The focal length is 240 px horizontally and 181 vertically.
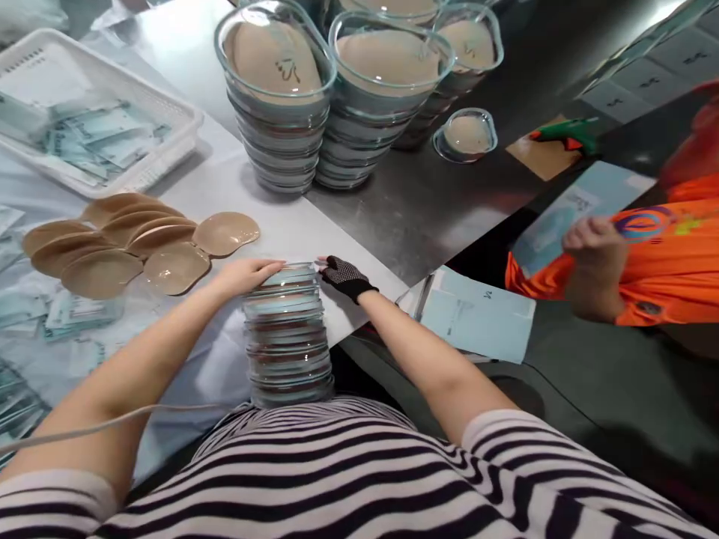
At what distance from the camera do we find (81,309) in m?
0.388

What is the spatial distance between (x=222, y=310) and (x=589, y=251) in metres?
0.718

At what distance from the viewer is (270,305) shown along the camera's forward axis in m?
0.437

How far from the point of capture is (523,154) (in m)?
0.770

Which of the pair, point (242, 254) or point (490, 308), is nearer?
point (242, 254)

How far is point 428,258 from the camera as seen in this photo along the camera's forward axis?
65.2 centimetres

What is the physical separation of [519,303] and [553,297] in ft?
0.933

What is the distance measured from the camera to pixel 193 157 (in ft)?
1.604

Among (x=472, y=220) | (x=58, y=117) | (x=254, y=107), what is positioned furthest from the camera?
(x=472, y=220)

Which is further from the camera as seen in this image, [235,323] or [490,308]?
[490,308]

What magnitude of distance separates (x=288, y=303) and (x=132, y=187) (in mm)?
456

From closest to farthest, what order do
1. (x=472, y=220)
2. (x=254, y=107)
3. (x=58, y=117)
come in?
(x=254, y=107), (x=58, y=117), (x=472, y=220)

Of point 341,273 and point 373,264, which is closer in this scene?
point 341,273

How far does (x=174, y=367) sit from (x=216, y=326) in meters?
0.222

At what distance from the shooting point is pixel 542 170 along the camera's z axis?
0.772 metres

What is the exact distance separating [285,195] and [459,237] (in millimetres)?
486

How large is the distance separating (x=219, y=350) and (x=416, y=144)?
839 mm

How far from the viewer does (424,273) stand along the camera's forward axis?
0.647m

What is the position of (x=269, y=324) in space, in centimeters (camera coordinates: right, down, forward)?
(-17.1, 14.0, 42.3)

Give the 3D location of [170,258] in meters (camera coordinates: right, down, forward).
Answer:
(-0.396, -0.029, 0.424)

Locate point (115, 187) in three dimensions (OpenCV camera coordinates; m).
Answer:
(-0.455, -0.204, 0.350)

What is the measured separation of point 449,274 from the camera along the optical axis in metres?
0.647

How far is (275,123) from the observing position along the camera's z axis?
0.321 m
